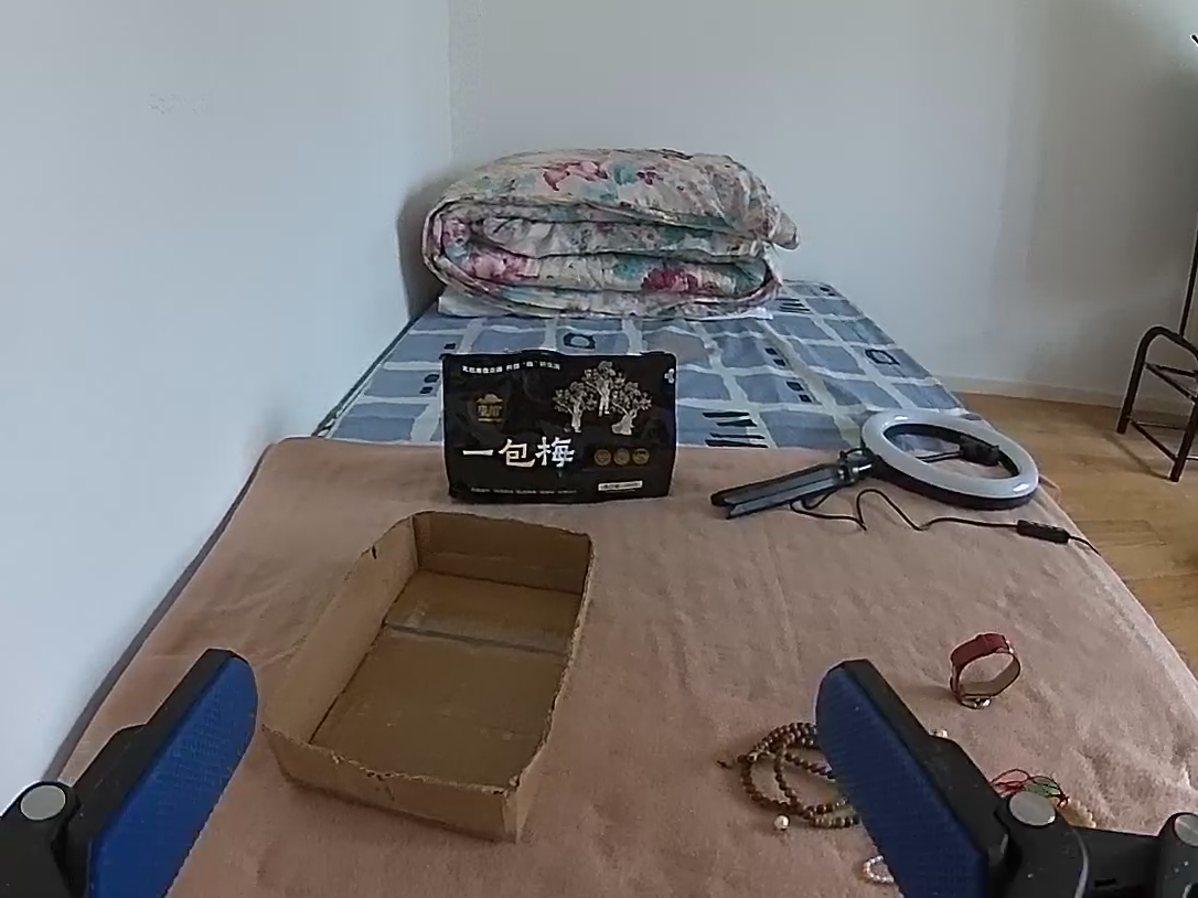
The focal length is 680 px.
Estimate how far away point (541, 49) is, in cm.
148.4
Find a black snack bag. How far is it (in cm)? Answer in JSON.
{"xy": [536, 425], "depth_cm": 67.1}
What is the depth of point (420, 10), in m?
1.23
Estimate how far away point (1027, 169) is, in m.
1.43
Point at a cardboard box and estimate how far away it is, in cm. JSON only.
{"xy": [419, 694], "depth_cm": 46.1}
